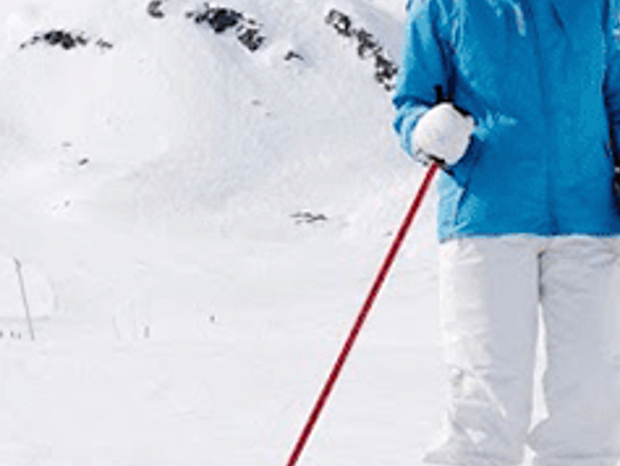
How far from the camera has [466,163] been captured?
13.8 ft

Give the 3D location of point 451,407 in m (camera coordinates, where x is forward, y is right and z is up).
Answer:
(4.15, 0.33, -0.43)

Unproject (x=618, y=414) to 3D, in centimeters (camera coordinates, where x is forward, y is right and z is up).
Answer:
(416, 72, -44)

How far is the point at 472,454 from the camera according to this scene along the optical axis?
4.12m

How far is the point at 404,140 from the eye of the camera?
4214mm

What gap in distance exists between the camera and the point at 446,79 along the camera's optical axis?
4269 millimetres

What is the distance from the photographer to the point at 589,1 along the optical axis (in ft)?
13.9

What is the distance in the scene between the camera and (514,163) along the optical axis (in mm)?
4120

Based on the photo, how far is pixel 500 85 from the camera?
13.6ft

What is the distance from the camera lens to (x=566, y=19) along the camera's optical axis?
4210mm

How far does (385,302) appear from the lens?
33.1 m
